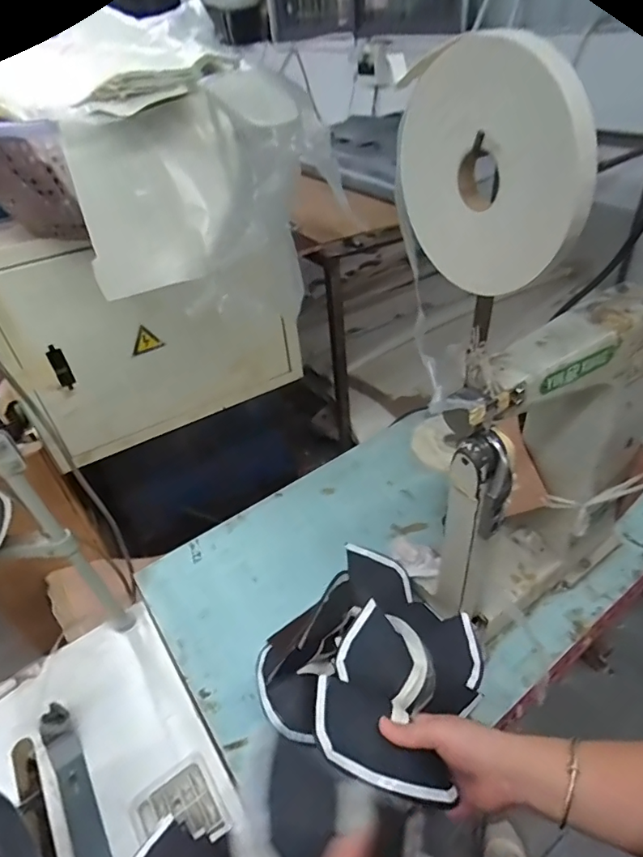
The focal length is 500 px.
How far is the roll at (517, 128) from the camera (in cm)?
34.2
